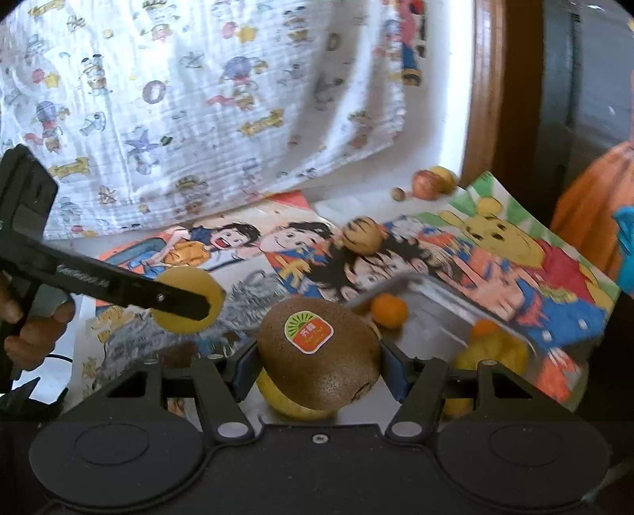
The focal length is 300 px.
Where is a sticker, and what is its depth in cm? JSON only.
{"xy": [307, 329], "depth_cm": 12.1}
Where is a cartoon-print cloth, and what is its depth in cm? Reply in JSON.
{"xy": [161, 113], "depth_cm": 32.5}
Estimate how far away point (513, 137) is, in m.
0.510
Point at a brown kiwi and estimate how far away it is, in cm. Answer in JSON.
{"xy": [340, 370], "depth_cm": 11.3}
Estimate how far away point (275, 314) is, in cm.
13.2
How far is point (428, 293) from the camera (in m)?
0.334
